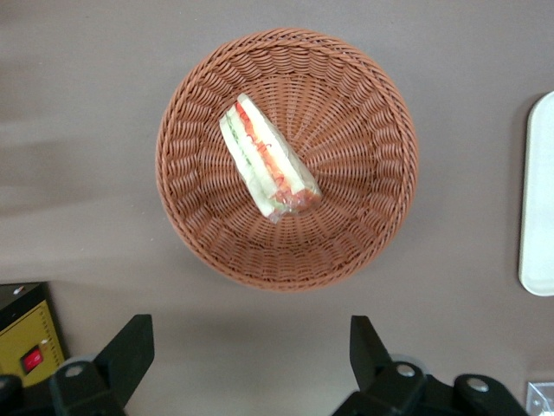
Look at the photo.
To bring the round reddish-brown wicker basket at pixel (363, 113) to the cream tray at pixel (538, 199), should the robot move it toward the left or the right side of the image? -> right
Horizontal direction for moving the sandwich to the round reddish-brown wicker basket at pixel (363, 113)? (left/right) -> right
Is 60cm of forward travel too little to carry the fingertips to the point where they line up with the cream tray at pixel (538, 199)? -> no
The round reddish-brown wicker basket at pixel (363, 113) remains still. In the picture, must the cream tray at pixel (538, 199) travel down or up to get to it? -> up
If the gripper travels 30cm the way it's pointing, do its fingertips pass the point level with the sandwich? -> yes
